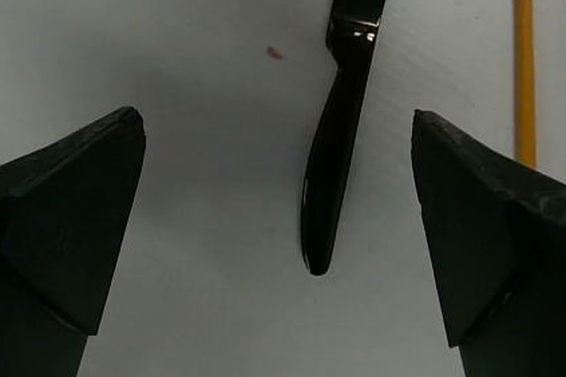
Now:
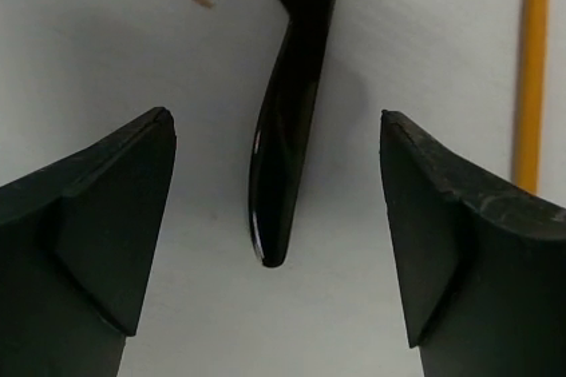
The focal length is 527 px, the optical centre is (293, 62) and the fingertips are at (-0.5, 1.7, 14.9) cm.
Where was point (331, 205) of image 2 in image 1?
[369, 221]
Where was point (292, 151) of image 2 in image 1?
[338, 168]
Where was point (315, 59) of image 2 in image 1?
[358, 96]
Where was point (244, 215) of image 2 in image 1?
[296, 230]
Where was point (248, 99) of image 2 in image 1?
[305, 134]
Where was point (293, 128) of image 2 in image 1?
[339, 149]
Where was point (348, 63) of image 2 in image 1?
[383, 104]
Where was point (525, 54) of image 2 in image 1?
[519, 100]
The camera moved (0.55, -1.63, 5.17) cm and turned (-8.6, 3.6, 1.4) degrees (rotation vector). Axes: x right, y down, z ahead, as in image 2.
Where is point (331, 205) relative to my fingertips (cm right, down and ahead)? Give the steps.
In image 1: (369, 221)
Lens distortion: small
Without the rotation = (369, 221) rotated by (8.6, -3.6, -1.4) degrees = (336, 136)
Shift in y = 136 − 205 = -69 px
Pixels from centre = 136 − 62 = 74 px
Depth = (focal length × move down − pixels from centre × move ahead) / shift = (527 × (-1.63) − 74 × 5.17) / (-69) = (-859.01 − 382.58) / (-69) = -1241.59 / (-69) = 18.0 cm
Right of the camera = (x − centre x) × depth / focal length = (331 − 293) × 18.0 / 527 = 1.3 cm
Down from the camera = (y − centre y) × depth / focal length = (205 − 62) × 18.0 / 527 = 4.9 cm
From the fingertips = (right, down, depth) − fingertips = (1.3, 4.9, 18.0) − (-0.5, 1.7, 14.9) = (1.8, 3.2, 3.1) cm
Between the fingers? no
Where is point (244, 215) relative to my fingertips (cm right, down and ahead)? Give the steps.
In image 1: (296, 230)
Lens distortion: small
Without the rotation = (296, 230) rotated by (8.6, -3.6, -1.4) degrees = (266, 147)
Shift in y = 147 − 215 = -68 px
Pixels from centre = 147 − 62 = 85 px
Depth = (focal length × move down − pixels from centre × move ahead) / shift = (527 × (-1.63) − 85 × 5.17) / (-68) = (-859.01 − 439.45) / (-68) = -1298.46 / (-68) = 19.1 cm
Right of the camera = (x − centre x) × depth / focal length = (244 − 293) × 19.1 / 527 = -1.8 cm
Down from the camera = (y − centre y) × depth / focal length = (215 − 62) × 19.1 / 527 = 5.5 cm
From the fingertips = (right, down, depth) − fingertips = (-1.8, 5.5, 19.1) − (-0.5, 1.7, 14.9) = (-1.3, 3.8, 4.2) cm
Between the fingers? no
